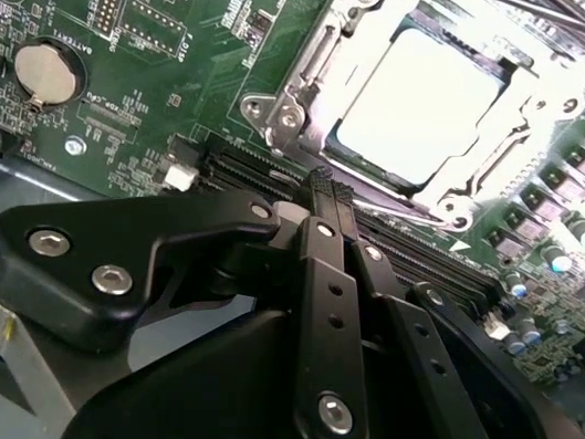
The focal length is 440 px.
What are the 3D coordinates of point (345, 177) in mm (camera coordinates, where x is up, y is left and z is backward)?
(16, -20, -167)

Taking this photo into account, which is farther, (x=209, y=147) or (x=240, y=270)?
(x=209, y=147)

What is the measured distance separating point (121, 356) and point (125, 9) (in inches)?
4.52

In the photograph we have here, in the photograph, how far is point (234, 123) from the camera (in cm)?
15.9

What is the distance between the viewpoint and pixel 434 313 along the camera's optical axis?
11.0cm

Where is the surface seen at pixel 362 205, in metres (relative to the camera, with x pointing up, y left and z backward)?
(0.006, -0.028, -0.176)

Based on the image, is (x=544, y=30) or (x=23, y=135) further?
(x=23, y=135)

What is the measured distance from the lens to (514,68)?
0.462 feet

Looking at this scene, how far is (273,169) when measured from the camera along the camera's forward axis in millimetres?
167

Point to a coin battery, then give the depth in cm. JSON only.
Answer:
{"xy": [50, 69], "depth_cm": 14.4}

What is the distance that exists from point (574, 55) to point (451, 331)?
0.102 m

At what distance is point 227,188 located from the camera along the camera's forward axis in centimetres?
16.8

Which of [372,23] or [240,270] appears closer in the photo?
[240,270]

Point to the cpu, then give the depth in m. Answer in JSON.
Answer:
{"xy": [422, 104], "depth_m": 0.145}

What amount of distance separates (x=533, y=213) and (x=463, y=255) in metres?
0.032

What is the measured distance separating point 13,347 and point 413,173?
131mm

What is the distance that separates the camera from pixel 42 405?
2.60 inches

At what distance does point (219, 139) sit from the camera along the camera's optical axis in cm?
16.0

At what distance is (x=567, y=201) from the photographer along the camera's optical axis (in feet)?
0.553
